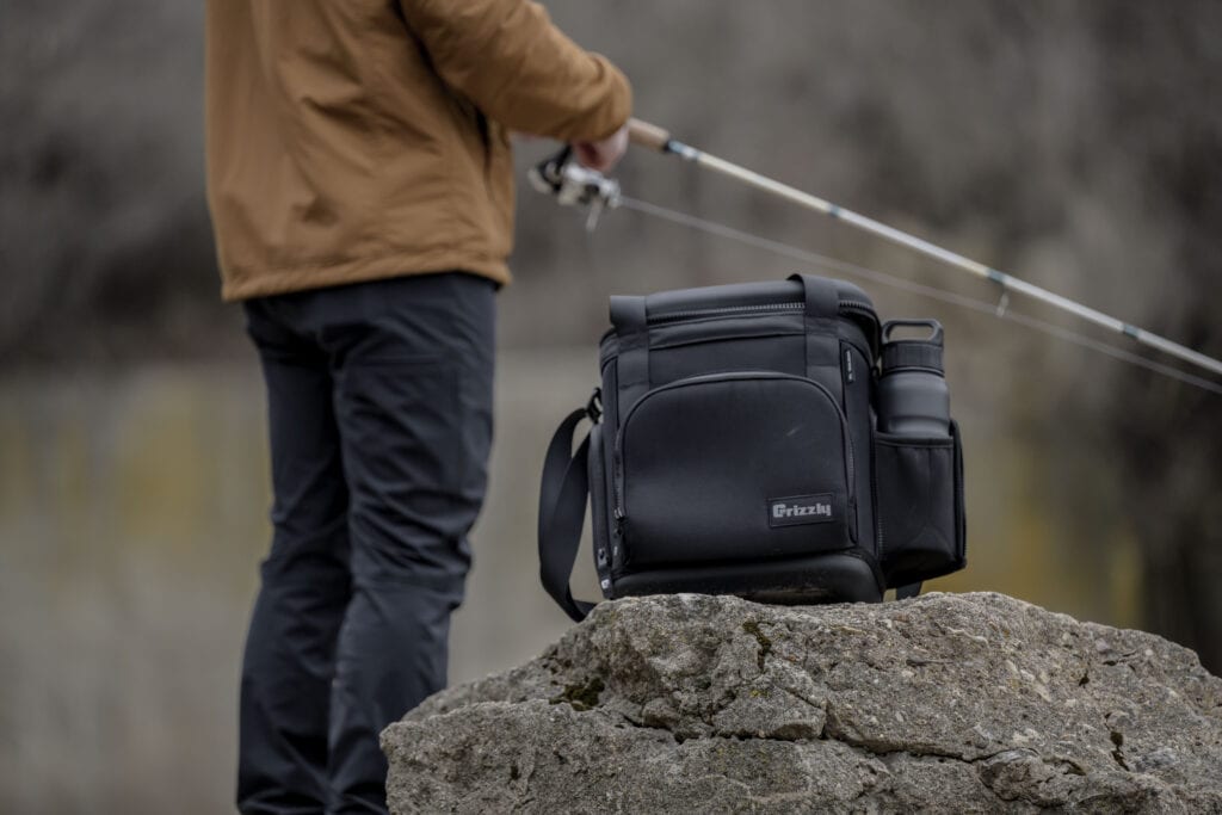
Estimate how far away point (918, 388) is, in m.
5.606
